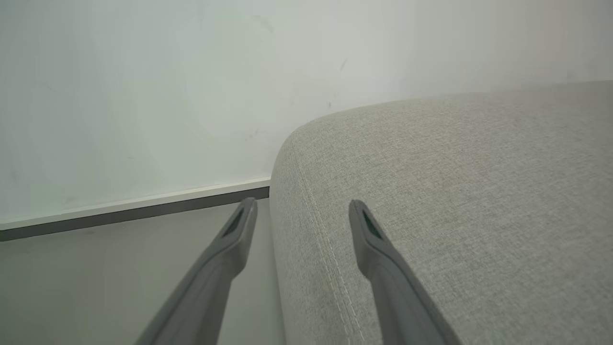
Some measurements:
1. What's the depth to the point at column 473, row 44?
53.4cm.
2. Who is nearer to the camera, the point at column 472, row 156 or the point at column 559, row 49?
The point at column 472, row 156.
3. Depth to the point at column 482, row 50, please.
54.5cm.
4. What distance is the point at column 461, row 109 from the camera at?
26.2cm.
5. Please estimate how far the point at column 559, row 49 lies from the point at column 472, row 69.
26.1cm.
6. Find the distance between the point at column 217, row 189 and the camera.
63.8cm.
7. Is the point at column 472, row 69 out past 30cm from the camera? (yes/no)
Yes.
